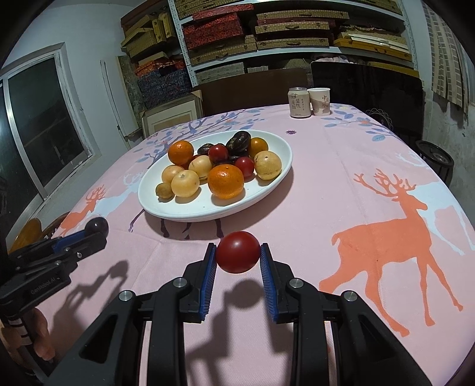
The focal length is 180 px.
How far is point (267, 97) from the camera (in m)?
1.18
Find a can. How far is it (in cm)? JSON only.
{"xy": [299, 98], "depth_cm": 43.9}
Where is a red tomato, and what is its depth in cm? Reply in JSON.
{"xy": [238, 252], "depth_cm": 11.0}
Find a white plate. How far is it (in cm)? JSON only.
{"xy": [170, 209], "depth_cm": 25.2}
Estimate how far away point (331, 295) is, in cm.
7.0
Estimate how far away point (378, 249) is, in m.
0.14
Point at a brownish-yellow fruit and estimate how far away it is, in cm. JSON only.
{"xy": [267, 164], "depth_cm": 23.4}
